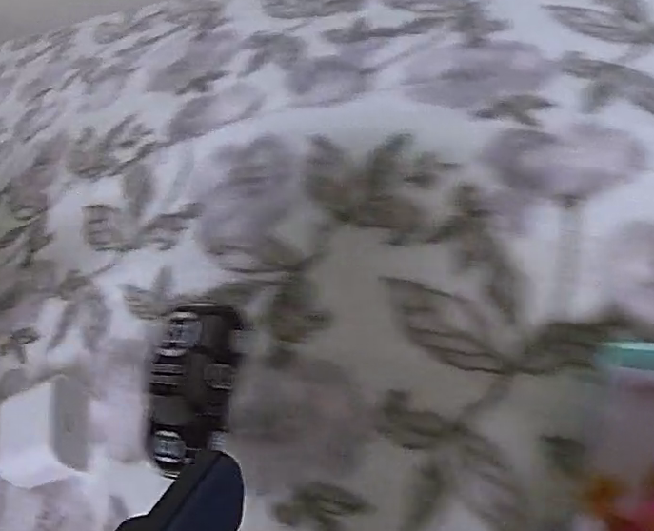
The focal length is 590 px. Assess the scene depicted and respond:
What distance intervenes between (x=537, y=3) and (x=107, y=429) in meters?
0.32

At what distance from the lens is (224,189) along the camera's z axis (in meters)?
0.30

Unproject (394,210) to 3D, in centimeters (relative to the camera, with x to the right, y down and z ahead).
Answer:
(2.9, -2.4, 25.4)

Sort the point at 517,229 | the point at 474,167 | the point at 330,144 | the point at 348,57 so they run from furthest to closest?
the point at 348,57 > the point at 330,144 > the point at 474,167 > the point at 517,229

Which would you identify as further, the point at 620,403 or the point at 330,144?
the point at 330,144

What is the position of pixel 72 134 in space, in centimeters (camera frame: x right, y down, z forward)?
(-19.6, -9.6, 40.7)

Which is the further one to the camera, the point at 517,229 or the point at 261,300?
the point at 261,300

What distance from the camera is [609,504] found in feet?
0.42

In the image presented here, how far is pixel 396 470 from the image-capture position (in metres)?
0.19

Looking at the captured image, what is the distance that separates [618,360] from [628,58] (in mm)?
183

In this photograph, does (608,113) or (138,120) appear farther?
(138,120)

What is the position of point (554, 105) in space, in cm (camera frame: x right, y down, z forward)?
(10.5, -7.8, 25.7)

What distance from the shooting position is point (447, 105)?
0.28 meters

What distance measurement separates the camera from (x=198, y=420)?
0.699 ft

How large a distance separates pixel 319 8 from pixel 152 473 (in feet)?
1.01

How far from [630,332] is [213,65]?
0.31m

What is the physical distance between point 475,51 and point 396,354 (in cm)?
17.8

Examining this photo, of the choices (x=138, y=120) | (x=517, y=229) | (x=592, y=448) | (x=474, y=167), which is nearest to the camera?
(x=592, y=448)

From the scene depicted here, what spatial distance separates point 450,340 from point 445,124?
0.11m

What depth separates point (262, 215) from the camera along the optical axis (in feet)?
0.92

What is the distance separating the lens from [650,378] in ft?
0.53

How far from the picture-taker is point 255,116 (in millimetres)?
328

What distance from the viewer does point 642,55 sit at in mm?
258
